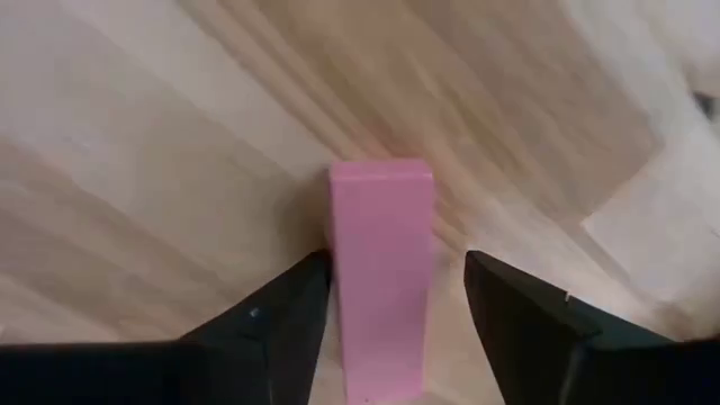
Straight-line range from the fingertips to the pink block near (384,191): 35 millimeters.
